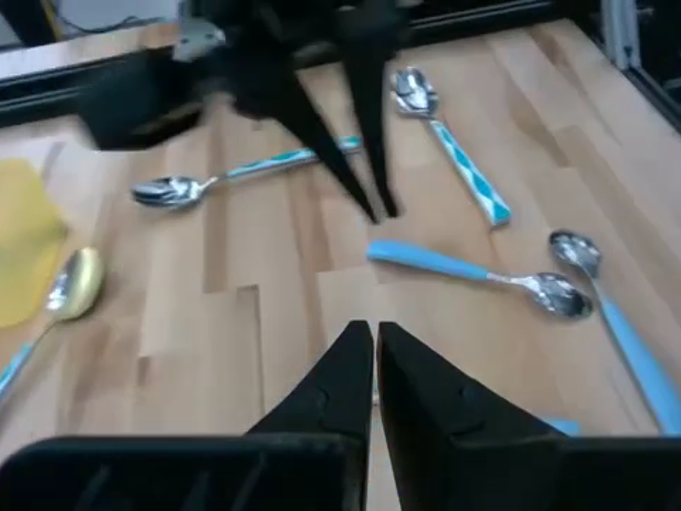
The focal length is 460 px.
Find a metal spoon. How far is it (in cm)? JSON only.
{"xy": [556, 295], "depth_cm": 30.3}
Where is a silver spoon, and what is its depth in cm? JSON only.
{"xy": [175, 192], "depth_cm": 39.3}
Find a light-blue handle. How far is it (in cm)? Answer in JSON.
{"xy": [493, 205], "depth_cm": 34.8}
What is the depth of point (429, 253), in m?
0.34
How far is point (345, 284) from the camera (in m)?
0.33
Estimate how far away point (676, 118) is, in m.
0.39
